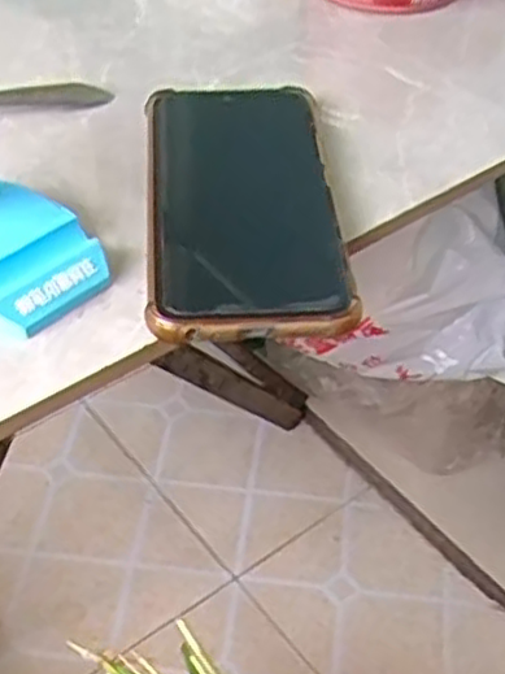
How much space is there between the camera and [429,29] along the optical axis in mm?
491

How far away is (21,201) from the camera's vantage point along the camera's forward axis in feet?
1.166

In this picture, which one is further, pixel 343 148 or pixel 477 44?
pixel 477 44

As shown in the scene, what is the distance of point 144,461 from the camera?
0.930 metres

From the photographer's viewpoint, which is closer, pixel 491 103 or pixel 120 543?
pixel 491 103

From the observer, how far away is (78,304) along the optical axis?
1.076 ft

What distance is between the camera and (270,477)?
90.5 centimetres

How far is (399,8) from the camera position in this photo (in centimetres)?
49.7

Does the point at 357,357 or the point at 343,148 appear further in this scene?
the point at 357,357

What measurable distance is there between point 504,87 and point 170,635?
1.826ft

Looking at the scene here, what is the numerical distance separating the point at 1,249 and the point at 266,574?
1.888ft

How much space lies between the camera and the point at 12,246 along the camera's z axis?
334mm

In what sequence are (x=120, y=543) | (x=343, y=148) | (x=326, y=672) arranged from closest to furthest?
(x=343, y=148) < (x=326, y=672) < (x=120, y=543)

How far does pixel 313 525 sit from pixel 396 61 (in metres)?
0.535

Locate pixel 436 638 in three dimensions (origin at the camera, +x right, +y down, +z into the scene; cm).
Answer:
(17.7, 28.9, 76.7)

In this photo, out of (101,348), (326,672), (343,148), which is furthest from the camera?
(326,672)

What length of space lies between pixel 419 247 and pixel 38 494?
0.476 m

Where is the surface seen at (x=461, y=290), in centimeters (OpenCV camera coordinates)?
(18.5, -3.9, 74.5)

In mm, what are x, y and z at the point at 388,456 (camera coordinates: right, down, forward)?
(146, 129, 879)

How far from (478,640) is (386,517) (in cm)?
16.1

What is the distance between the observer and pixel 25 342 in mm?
310

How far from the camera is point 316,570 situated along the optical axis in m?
0.828

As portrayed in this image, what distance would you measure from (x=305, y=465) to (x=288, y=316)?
0.639 m
